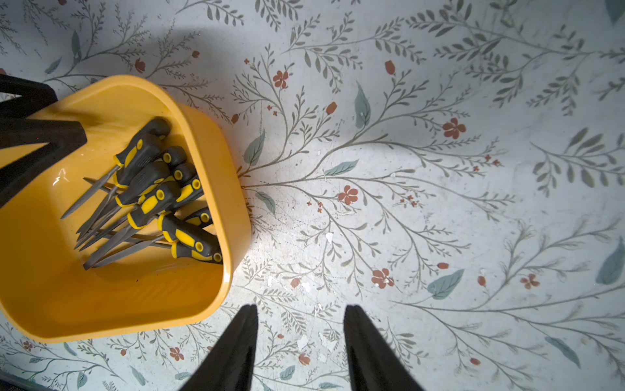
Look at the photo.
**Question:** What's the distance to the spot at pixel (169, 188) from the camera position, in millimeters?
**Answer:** Approximately 189 mm.

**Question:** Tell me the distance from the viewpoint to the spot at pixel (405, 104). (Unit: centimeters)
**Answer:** Approximately 16.9 cm.

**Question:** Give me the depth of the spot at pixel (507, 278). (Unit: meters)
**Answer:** Approximately 0.174 m.

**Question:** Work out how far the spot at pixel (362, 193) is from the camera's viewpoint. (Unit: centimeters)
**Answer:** Approximately 18.6 cm.

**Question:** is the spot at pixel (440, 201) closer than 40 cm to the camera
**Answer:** Yes.

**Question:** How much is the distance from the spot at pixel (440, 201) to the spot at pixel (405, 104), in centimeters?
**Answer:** Approximately 7.6 cm.

